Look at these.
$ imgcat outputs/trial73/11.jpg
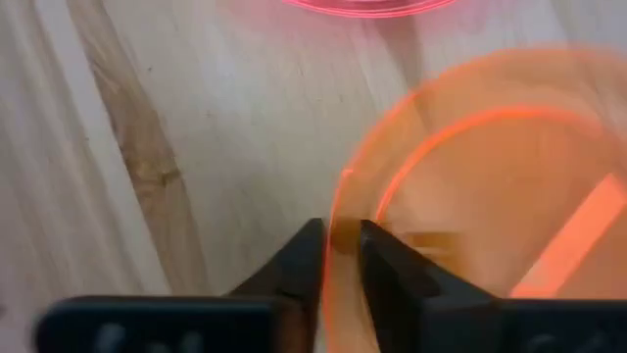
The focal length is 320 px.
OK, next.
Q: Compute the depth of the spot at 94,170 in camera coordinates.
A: 0.102m
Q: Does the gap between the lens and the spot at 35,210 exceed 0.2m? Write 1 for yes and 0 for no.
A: 0
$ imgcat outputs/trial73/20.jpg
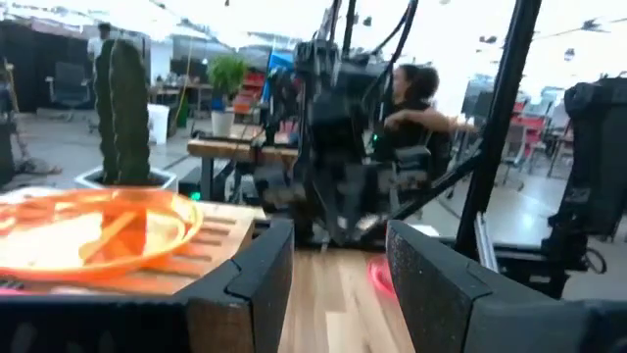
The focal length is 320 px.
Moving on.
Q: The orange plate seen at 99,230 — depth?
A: 0.266m
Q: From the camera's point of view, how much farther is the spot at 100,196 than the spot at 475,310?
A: 0.248m
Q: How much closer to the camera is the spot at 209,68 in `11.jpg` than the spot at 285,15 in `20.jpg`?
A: 4.452m
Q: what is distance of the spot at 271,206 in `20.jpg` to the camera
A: 0.375m
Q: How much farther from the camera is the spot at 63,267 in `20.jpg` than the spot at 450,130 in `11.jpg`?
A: 0.085m
